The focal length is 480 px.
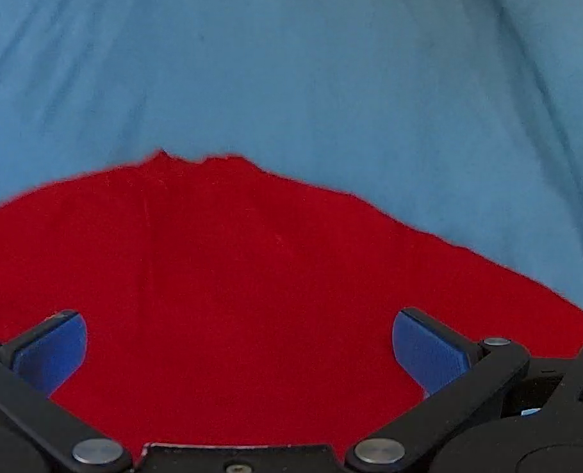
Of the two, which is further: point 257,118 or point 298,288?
point 257,118

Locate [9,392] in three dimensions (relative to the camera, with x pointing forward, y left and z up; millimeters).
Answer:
(71, 50, -29)

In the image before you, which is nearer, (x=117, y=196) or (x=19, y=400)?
(x=19, y=400)

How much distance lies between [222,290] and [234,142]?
189 mm

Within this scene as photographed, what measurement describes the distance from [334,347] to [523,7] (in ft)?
2.046

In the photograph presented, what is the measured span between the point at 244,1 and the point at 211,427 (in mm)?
620

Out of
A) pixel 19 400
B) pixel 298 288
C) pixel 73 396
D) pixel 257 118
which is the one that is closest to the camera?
pixel 19 400

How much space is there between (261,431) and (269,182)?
0.863ft

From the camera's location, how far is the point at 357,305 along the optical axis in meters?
0.451

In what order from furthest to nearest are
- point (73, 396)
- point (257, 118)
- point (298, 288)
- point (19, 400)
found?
point (257, 118), point (298, 288), point (73, 396), point (19, 400)

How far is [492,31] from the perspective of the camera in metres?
0.707

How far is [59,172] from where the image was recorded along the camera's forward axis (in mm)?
500

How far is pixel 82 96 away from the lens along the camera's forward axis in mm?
561

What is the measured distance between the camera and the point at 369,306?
0.453 meters

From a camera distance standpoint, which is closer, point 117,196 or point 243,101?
point 117,196

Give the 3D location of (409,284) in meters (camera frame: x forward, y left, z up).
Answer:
(0.468, -0.118, -0.049)

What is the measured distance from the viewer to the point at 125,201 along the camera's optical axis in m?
0.486

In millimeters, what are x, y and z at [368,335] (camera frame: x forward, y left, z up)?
(437, -72, -93)

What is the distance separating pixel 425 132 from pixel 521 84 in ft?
0.703

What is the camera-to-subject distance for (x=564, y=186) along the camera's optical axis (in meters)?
0.545

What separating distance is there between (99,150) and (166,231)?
0.475ft

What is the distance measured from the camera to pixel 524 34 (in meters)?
0.658

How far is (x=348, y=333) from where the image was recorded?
436 mm
